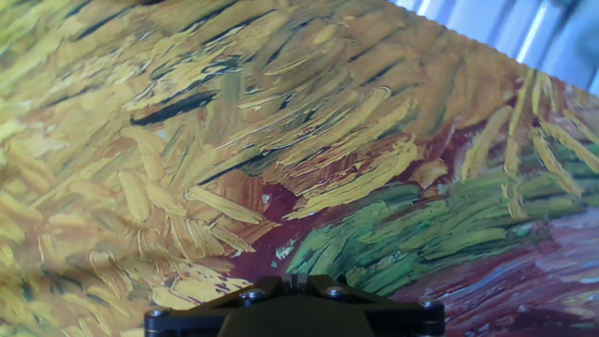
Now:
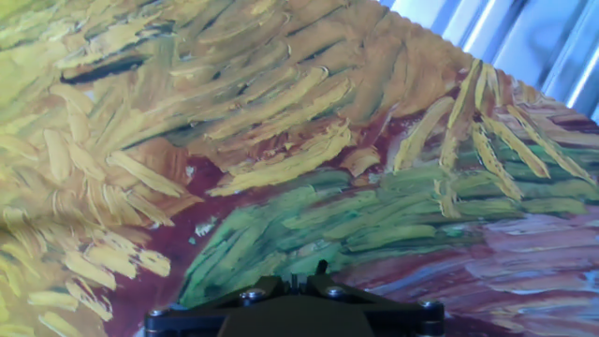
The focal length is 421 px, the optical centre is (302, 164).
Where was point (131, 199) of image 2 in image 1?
[214, 231]
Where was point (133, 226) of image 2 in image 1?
[216, 256]
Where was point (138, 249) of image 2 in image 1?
[224, 278]
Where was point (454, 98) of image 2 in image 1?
[512, 107]
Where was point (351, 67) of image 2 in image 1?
[412, 85]
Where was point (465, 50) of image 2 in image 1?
[519, 60]
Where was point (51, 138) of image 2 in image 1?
[125, 179]
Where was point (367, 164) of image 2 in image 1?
[435, 175]
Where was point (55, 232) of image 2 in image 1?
[140, 270]
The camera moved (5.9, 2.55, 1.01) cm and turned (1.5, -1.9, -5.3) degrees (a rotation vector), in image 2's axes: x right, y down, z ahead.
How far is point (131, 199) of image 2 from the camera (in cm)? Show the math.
In image 1: (214, 231)
Lens distortion: small
Without the rotation = (214, 231) rotated by (-1.5, 1.9, 5.3) degrees = (222, 234)
Parallax in x = 222 - 131 = 91 px
Pixels from centre = 222 - 302 = -80 px
Depth = (focal length * move right - pixels from centre * move ahead) / parallax = (421 * 5.9 - (-80) * 1.01) / 91 = (2483.9 - (-80.8)) / 91 = 2564.7 / 91 = 28.2 cm
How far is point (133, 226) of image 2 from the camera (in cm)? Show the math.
In image 1: (216, 256)
Lens distortion: small
Without the rotation = (216, 256) rotated by (-1.5, 1.9, 5.3) degrees = (221, 259)
Parallax in x = 221 - 133 = 88 px
Pixels from centre = 221 - 302 = -81 px
Depth = (focal length * move right - pixels from centre * move ahead) / parallax = (421 * 5.9 - (-81) * 1.01) / 88 = (2483.9 - (-81.81)) / 88 = 2565.71 / 88 = 29.2 cm
